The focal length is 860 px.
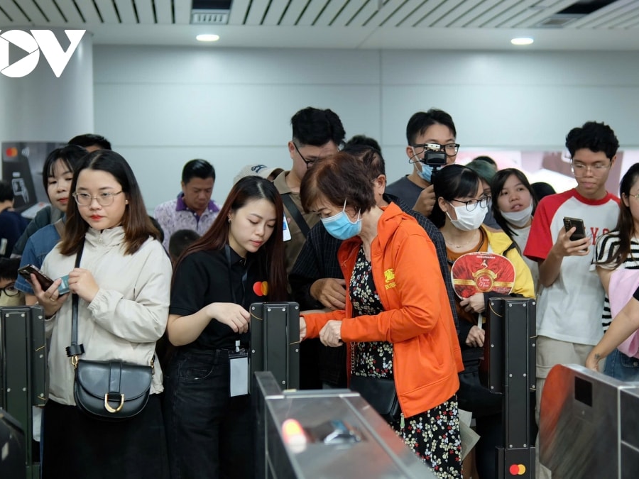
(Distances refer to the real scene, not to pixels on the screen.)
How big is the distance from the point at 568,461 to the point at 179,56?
22.3ft

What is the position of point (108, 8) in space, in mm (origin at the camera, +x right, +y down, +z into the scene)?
(-1719, -1891, 7070)

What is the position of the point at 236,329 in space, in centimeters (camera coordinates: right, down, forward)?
(-28, 30, 287)

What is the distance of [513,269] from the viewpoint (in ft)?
11.6

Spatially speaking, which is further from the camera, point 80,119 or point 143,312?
point 80,119

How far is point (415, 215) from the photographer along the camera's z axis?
10.8 ft

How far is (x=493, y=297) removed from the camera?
3.11 meters

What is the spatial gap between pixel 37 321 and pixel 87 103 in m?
5.32

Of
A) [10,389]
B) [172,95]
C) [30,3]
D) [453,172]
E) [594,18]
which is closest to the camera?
[10,389]

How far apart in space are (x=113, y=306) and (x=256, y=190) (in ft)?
2.18

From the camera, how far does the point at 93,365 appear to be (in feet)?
9.29

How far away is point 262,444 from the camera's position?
2.45m

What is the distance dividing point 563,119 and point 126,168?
22.8 ft

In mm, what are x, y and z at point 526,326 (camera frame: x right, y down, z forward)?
(734, 307, 3033)

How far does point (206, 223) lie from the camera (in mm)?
6614

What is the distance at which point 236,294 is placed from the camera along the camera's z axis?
10.2ft

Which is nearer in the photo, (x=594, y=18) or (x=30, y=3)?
(x=30, y=3)

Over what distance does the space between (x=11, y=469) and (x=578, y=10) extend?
626 centimetres

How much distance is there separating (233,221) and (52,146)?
182 inches

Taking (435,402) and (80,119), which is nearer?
(435,402)

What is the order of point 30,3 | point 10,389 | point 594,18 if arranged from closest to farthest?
1. point 10,389
2. point 30,3
3. point 594,18

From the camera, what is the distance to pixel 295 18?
7441 millimetres

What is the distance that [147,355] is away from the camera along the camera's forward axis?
2.98m
